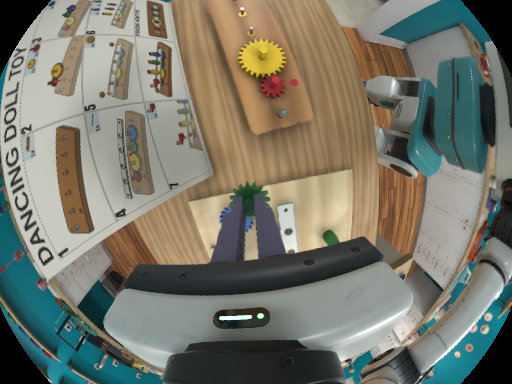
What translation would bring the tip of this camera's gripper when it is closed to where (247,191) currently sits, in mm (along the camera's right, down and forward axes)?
(-3, -16, 1)

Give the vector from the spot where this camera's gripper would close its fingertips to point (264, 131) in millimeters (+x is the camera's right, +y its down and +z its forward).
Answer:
(21, -111, 49)

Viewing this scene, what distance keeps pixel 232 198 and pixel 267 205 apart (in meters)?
0.04

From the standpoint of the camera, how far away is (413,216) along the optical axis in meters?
1.39

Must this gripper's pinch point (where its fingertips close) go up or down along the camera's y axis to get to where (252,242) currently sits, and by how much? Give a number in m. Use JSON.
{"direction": "down", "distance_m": 0.089}

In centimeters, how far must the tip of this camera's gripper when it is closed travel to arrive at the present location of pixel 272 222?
8.1

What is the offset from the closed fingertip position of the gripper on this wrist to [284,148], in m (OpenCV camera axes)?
(0.058, -0.092, 0.083)

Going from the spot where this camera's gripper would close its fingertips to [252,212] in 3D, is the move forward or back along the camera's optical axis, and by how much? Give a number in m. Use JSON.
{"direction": "back", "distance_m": 0.021}

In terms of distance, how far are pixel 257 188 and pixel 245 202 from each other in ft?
0.08

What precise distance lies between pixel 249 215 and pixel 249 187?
3.7 centimetres

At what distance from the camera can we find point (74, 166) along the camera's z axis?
102 mm

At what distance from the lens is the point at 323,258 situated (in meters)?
0.07

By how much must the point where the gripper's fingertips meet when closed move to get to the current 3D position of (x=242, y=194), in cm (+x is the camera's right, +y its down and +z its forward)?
(-0.9, -1.2, 0.2)

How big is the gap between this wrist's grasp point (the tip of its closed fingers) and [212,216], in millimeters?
136

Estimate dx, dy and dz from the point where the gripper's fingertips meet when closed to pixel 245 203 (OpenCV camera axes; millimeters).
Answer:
(-5, -2, -8)

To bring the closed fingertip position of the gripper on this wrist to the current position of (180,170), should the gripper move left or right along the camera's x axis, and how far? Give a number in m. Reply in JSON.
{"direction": "left", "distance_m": 0.104}

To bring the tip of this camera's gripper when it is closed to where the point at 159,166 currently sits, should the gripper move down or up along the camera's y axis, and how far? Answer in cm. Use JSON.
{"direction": "up", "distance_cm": 5.0}

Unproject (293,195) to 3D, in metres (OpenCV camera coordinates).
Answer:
(0.070, 0.007, 0.310)

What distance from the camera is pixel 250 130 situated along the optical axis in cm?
26.8

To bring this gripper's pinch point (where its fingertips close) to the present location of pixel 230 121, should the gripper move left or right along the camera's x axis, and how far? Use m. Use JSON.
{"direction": "left", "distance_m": 0.036}
